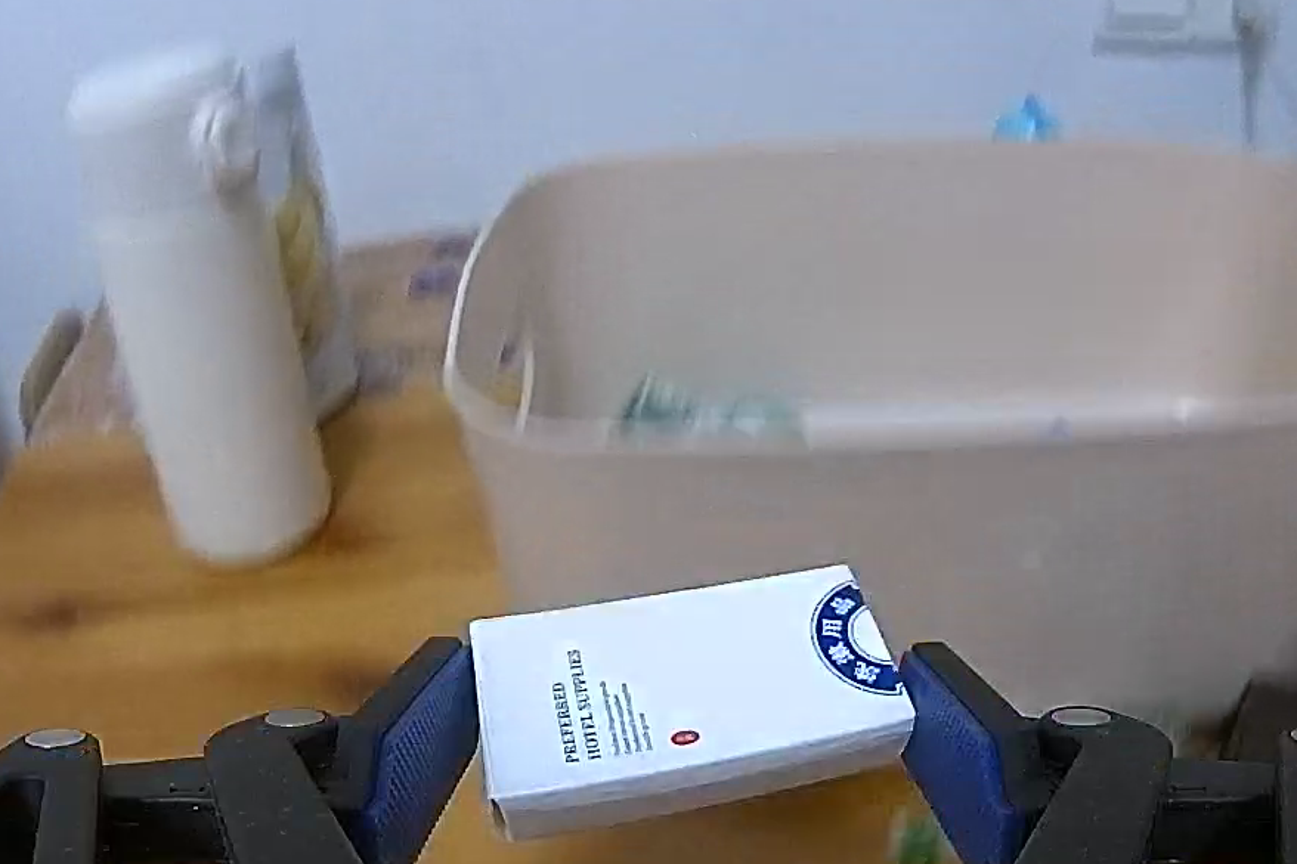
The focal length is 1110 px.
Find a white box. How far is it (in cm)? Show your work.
Position in the image: (658, 703)
Opposite edges: (482, 733), (895, 669)
Apparent size = sqrt((895 - 482)^2 + (733 - 669)^2) = 418 px
Actual size ≈ 5.2 cm
Distance = focal length * actual size / apparent size = 1110 * 5.2 / 418 = 13.8 cm
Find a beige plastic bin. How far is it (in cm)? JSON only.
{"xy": [1092, 451], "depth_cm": 21.4}
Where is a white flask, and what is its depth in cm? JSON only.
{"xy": [164, 130], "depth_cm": 30.1}
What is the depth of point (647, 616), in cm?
14.3
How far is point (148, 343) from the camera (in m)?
0.33
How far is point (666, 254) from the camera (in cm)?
40.1
